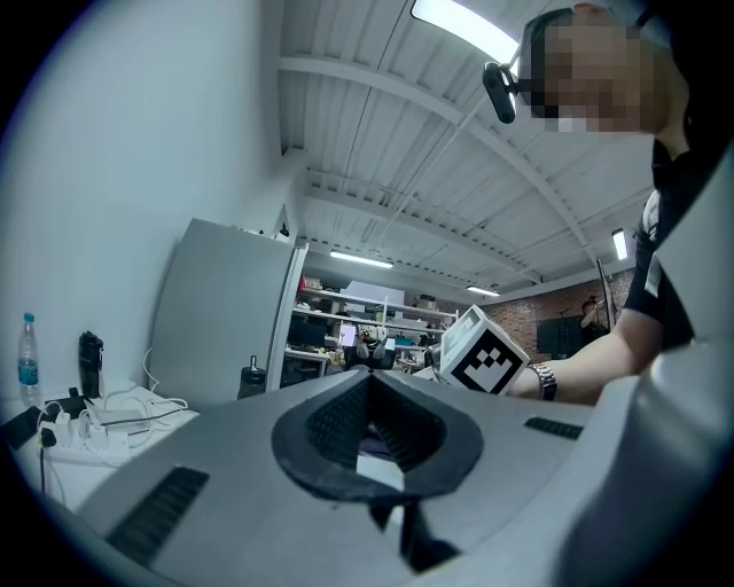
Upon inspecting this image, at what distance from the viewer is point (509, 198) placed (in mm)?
1678

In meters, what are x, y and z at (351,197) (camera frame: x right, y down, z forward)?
(-0.217, -1.194, 2.187)

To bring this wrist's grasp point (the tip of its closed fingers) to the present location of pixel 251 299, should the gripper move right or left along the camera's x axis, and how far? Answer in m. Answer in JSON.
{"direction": "left", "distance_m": 0.460}

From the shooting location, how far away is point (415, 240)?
3028 millimetres

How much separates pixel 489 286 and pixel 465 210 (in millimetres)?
2845

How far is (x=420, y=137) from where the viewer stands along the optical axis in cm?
129.8

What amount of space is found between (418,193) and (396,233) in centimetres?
98.0

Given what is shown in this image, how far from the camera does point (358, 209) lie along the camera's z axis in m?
2.178

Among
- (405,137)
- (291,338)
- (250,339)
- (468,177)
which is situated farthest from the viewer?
(291,338)

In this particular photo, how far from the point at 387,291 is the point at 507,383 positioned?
13.562 feet

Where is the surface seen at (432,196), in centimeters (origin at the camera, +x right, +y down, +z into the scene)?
(83.5, -114.6, 200.0)

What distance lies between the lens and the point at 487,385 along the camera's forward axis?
0.123 m

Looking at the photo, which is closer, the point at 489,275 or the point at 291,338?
the point at 291,338

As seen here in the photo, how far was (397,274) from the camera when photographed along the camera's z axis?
13.651 feet

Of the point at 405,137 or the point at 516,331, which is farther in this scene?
the point at 516,331

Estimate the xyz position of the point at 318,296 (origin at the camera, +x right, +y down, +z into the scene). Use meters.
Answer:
(-1.044, 0.219, 3.582)

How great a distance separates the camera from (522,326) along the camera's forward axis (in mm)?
3490

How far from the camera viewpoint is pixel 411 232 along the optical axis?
281.0 centimetres

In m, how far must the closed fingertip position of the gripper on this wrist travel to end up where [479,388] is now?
0.099

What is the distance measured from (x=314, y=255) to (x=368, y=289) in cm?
149.9

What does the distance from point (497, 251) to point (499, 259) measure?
0.160 meters

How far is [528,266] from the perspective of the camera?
9.872 feet

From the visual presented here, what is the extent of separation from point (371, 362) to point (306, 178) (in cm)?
224.8

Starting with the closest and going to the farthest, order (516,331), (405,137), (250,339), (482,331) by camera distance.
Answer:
(482,331) → (250,339) → (405,137) → (516,331)

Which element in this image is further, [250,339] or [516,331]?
[516,331]

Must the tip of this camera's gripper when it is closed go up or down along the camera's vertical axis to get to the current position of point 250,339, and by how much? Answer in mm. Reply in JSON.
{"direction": "down", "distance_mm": 153}

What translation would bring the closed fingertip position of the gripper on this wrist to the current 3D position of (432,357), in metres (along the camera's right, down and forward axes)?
(0.073, 0.035, 0.089)
